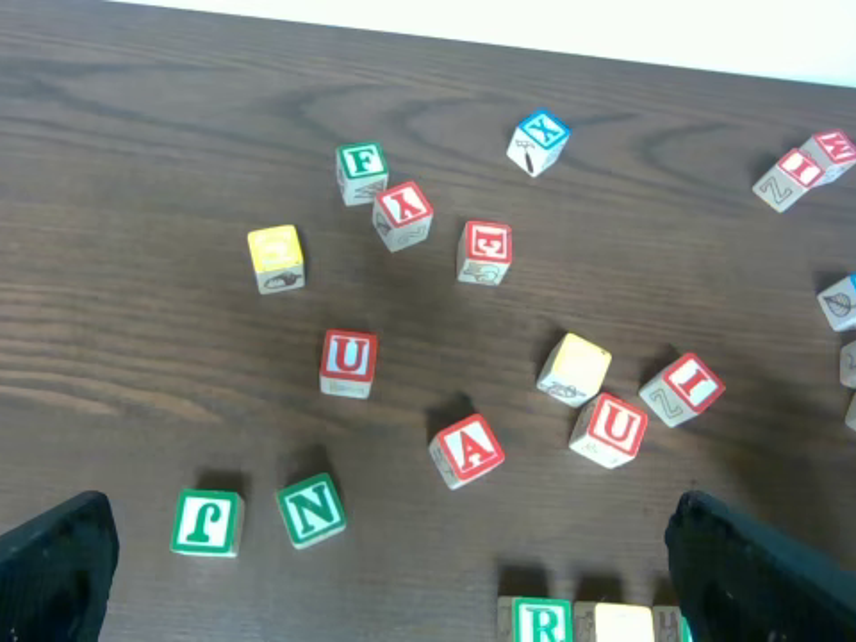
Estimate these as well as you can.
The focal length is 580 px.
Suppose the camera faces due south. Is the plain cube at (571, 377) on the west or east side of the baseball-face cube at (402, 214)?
west
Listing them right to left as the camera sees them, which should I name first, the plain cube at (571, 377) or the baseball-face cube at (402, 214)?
the plain cube
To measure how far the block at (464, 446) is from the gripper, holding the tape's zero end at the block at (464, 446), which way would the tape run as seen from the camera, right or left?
left
